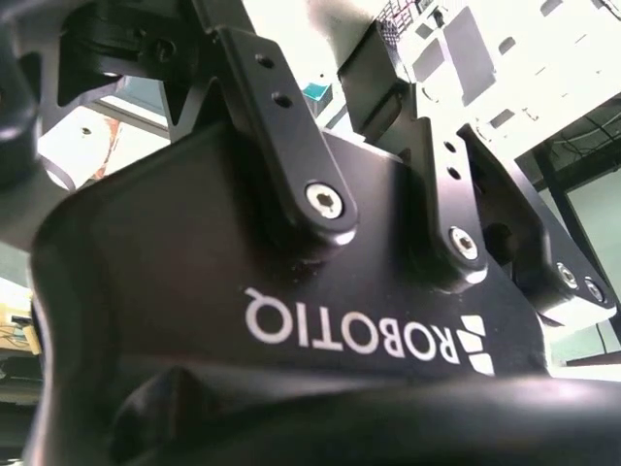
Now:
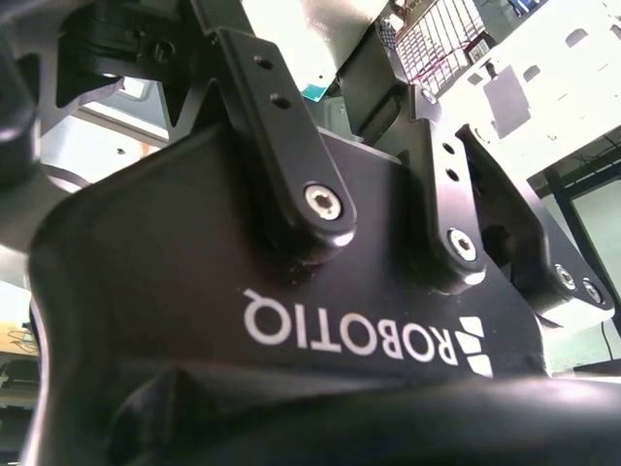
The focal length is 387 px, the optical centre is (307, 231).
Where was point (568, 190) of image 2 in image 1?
[562, 183]
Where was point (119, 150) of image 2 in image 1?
[85, 130]
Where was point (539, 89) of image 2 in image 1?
[515, 62]
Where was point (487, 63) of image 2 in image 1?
[435, 12]
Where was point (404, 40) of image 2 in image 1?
hidden
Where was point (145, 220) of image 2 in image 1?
on the gripper
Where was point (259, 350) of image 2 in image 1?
on the gripper
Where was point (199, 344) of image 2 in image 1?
on the gripper
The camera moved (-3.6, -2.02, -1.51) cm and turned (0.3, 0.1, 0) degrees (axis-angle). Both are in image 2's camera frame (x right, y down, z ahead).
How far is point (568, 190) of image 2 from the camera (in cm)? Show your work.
Match in image 1: (562, 183)
Lens distortion: small
Corrected for the turn = (562, 183) rotated by (-0.3, -0.1, 0) degrees = (561, 185)
Shift in x = 561 - 568 = -7 px, too small to triangulate
Estimated depth: about 183.4 cm
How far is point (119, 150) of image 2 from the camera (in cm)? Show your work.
Match in image 1: (85, 130)
Lens distortion: small
Corrected for the turn = (85, 130) rotated by (-0.3, -0.1, 0) degrees = (84, 132)
Shift in x = 84 - 119 = -35 px
Pixels from centre = 84 - 307 = -223 px
Depth = (focal length * move right - pixels from centre * move ahead) / shift = (387 * (-3.6) - (-223) * (-1.51)) / (-35) = (-1393.2 - 336.73) / (-35) = -1729.93 / (-35) = 49.4 cm
